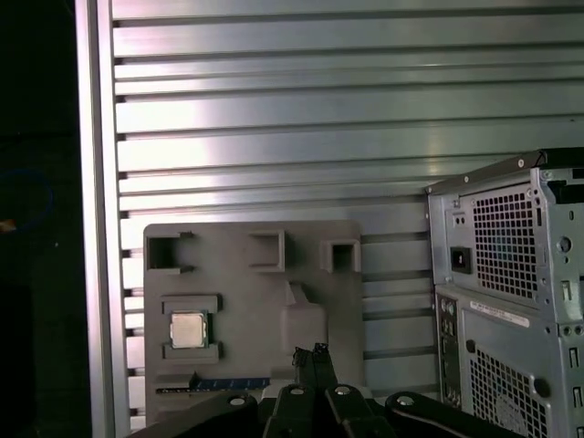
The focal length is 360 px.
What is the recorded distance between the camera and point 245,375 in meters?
0.359

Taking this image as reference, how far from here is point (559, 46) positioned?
39.3 centimetres

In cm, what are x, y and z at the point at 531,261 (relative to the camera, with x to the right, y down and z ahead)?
(16.2, 2.6, 24.1)

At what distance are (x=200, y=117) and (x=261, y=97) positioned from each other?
6.7cm

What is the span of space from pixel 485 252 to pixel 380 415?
0.789 feet

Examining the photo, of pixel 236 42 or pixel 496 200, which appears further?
pixel 236 42

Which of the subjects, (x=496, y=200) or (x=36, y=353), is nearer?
(x=496, y=200)

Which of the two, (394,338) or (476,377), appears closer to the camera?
(476,377)

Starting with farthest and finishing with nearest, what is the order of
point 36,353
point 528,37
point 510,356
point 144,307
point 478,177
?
point 36,353 → point 528,37 → point 144,307 → point 478,177 → point 510,356

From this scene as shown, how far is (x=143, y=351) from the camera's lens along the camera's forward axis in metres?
0.361

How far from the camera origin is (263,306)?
0.362 meters

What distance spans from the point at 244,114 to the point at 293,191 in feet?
0.311

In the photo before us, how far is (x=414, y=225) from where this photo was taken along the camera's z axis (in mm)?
378

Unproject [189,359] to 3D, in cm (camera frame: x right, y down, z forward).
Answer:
(-10.0, 13.1, 34.7)

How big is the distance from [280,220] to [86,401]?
3.931ft

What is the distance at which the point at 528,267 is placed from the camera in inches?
9.79

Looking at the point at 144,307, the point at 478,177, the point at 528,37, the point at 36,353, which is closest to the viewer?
the point at 478,177

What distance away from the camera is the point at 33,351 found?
1171 millimetres

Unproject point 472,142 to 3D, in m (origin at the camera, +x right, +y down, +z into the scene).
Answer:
(0.193, -0.087, 0.384)

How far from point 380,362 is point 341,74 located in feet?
1.000

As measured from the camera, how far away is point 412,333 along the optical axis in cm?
37.4

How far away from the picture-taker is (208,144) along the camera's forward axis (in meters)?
0.372

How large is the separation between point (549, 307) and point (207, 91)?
34.5 centimetres
